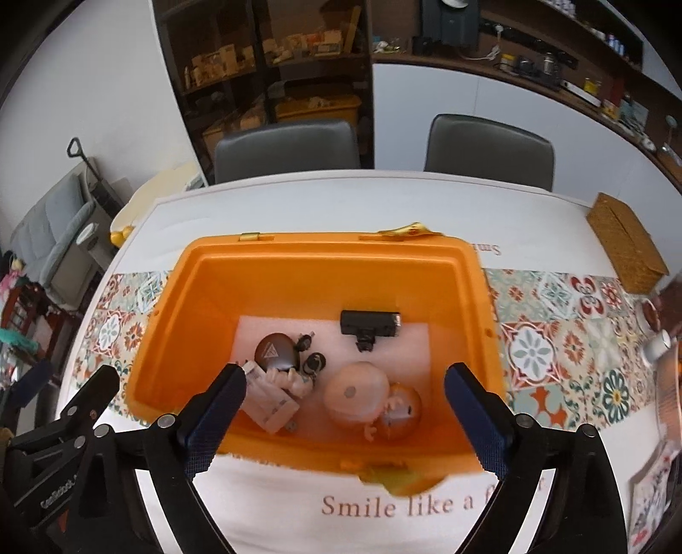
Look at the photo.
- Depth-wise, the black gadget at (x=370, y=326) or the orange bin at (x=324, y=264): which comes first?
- the orange bin
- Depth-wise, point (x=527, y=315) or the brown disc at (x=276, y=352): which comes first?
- the brown disc at (x=276, y=352)
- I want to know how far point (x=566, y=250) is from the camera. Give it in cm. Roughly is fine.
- approx. 40 centimetres
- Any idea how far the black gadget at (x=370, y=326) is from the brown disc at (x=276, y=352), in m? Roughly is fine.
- approx. 0.11 metres
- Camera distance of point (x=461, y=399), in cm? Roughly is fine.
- approx. 9 centimetres
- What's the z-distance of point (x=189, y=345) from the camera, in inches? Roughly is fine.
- approx. 9 inches
